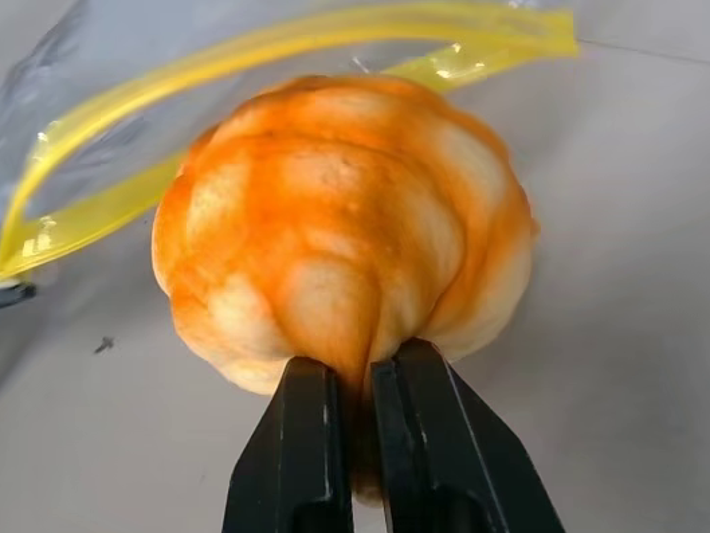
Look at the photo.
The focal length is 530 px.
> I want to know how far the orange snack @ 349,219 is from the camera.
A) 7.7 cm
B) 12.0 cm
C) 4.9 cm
A
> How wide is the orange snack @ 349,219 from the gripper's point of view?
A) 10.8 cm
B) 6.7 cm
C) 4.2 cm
B
